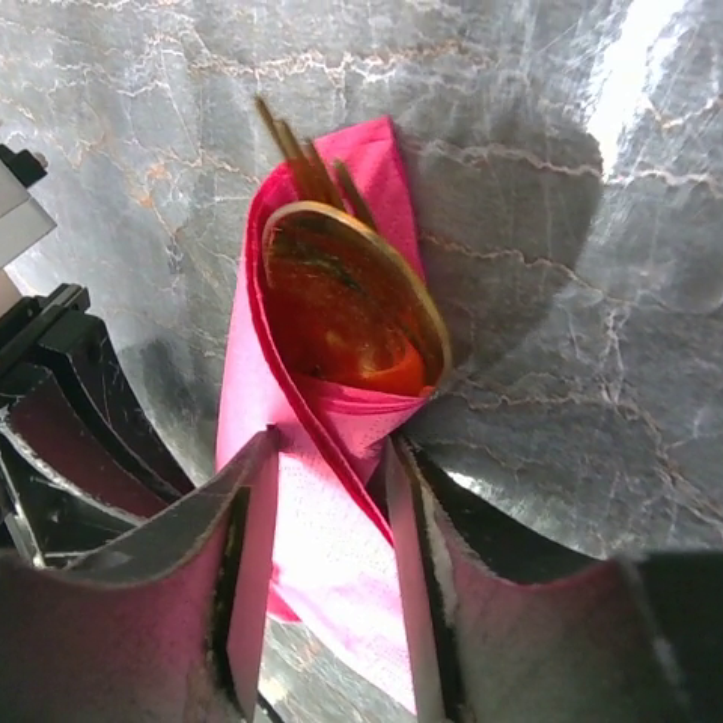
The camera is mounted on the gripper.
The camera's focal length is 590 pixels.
distance from fingertips to the pink wrap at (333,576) in centimeters? A rough figure will do. Answer: ~6 centimeters
